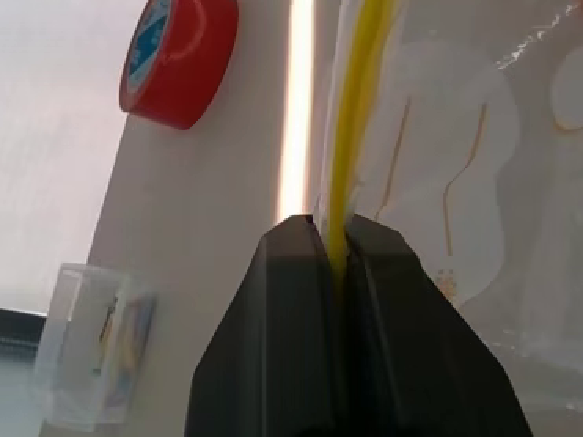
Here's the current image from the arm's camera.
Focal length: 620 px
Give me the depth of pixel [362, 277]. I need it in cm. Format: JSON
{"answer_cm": 7.6}

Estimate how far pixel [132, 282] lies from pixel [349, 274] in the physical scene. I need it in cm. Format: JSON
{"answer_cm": 36.9}

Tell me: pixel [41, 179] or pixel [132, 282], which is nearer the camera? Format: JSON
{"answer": "pixel [132, 282]"}

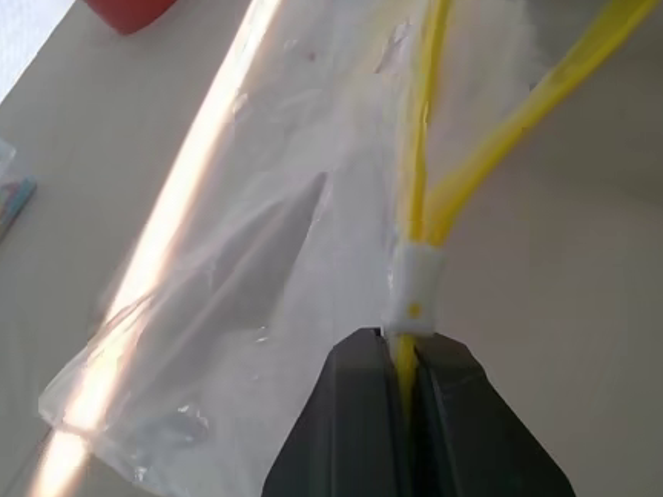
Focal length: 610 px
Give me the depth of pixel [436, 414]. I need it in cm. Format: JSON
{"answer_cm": 7.0}

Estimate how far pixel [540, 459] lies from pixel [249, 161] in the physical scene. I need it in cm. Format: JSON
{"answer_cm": 20.5}

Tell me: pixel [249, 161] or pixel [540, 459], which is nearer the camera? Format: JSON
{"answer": "pixel [540, 459]"}

